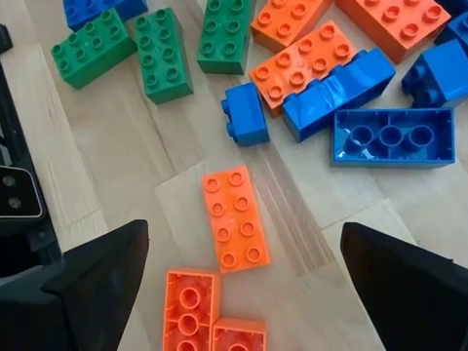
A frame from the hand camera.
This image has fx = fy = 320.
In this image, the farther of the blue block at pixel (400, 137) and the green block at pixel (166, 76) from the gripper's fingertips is the green block.
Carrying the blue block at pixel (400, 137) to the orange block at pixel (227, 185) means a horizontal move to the left in the frame.
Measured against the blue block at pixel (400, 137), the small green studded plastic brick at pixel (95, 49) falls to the left in the image.
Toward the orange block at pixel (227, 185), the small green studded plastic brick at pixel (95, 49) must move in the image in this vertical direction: down.
